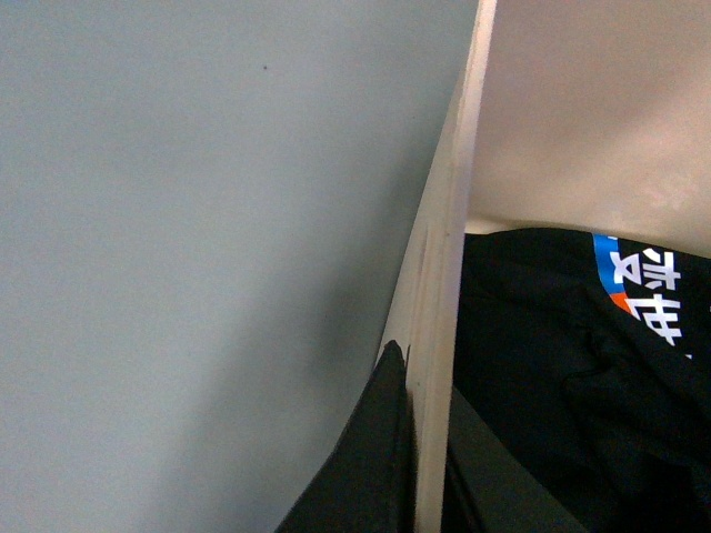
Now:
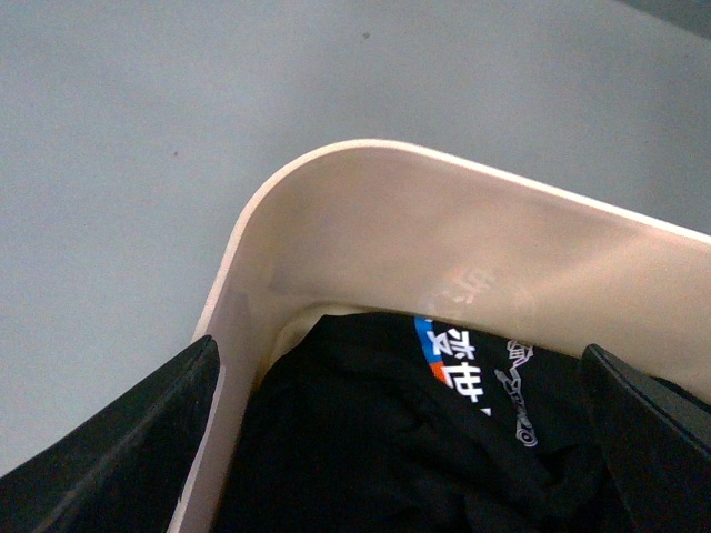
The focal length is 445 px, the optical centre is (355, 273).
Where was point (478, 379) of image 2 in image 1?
[674, 316]
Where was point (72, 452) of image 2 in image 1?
on the gripper
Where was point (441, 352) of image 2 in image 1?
[625, 280]
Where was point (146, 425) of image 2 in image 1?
on the gripper
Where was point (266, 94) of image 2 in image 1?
out of view
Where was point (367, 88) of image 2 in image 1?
out of view
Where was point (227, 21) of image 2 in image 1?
out of view
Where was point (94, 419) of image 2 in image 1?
on the gripper
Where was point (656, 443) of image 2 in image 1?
on the gripper
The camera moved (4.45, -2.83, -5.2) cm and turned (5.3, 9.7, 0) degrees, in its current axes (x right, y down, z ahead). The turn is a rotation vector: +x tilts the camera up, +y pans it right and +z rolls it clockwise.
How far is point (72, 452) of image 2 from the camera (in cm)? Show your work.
Match in image 1: it moves with the camera, so can't triangulate
Depth by eye ≈ 6.5 cm
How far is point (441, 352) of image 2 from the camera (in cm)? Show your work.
Match in image 1: (625, 280)
Lens distortion: small
With the camera's turn undone = (625, 280) rotated by (-5.3, -9.7, 0) degrees = (532, 319)
Parallax in x = 532 − 441 = 91 px
Pixels from centre = 532 − 355 = 177 px
Depth = (focal length × move right − pixels from centre × move ahead) ÷ parallax = (445 × 4.45 − 177 × (-5.2)) ÷ 91 = (1980.25 − (-920.4)) ÷ 91 = 2900.65 ÷ 91 = 31.9 cm
